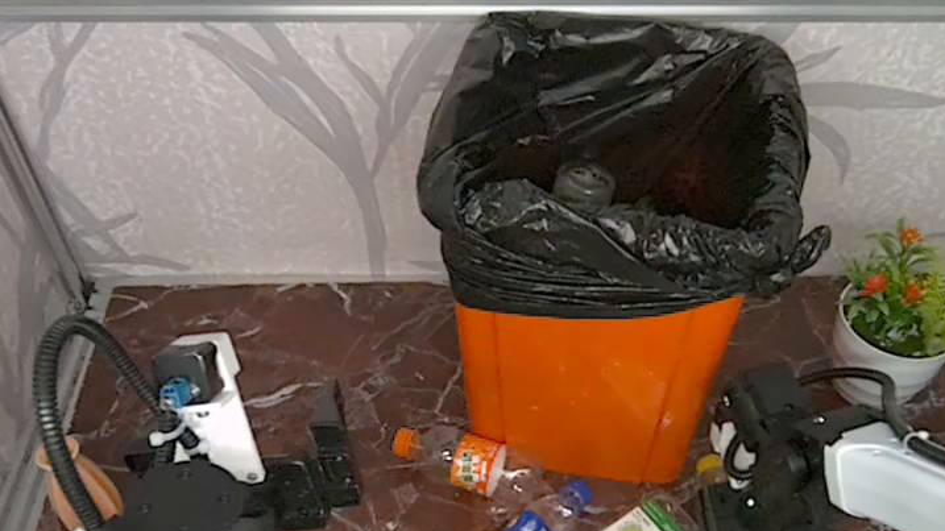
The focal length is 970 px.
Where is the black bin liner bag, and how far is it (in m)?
(593, 167), 1.038 m
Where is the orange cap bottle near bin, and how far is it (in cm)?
(483, 467), 99.2 cm
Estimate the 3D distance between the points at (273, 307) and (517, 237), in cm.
55.4
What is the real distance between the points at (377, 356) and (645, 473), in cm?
34.9
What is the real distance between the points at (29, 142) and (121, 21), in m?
0.201
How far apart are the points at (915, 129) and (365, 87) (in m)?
0.626
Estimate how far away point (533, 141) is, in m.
1.020
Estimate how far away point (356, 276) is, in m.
1.256
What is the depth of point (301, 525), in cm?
62.0
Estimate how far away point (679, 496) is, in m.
1.036
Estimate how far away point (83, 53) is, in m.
1.022
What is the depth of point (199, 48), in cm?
102.1
